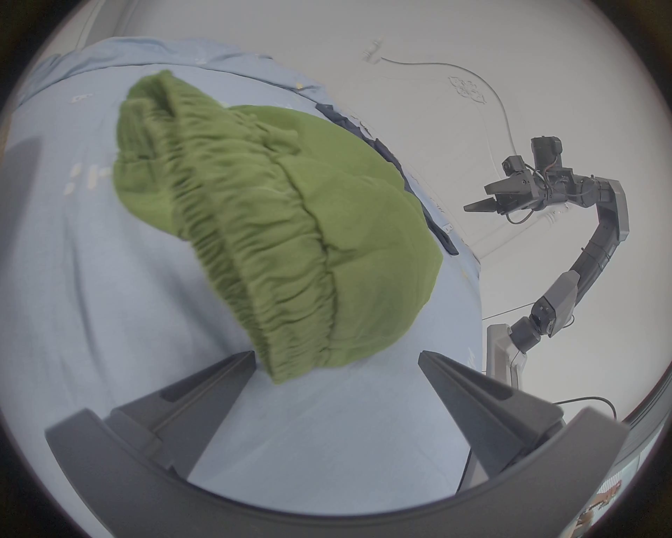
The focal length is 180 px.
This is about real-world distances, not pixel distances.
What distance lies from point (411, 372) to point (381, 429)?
59 millimetres

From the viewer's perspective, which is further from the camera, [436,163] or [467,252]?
[436,163]

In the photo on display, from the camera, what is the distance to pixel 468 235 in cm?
73.5

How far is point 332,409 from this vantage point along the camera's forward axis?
8.6 centimetres

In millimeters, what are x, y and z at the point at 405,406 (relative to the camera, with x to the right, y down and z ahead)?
(54, 107, 114)

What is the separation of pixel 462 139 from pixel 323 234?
100.3 centimetres

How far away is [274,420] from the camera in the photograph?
0.068 m

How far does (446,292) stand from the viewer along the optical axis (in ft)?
0.940

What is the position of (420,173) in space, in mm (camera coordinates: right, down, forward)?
(422, -479, 799)

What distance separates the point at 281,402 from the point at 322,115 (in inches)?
28.86

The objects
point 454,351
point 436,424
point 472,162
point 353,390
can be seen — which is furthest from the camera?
point 472,162

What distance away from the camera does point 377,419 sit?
0.318 feet

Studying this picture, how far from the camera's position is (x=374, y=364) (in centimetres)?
12.1

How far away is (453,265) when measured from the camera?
420 millimetres

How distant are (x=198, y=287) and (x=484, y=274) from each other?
0.882m

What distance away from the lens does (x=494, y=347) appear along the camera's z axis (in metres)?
0.331

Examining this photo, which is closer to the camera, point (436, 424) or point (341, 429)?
point (341, 429)

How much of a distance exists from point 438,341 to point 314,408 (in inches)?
6.80

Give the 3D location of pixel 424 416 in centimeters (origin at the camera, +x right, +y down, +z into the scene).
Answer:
(7.6, 12.6, 11.9)

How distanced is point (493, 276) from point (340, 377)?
0.773 m

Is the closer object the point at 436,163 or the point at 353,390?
the point at 353,390

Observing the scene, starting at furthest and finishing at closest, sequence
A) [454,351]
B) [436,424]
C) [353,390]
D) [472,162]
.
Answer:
[472,162] → [454,351] → [436,424] → [353,390]

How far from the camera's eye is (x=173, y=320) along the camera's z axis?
64 millimetres
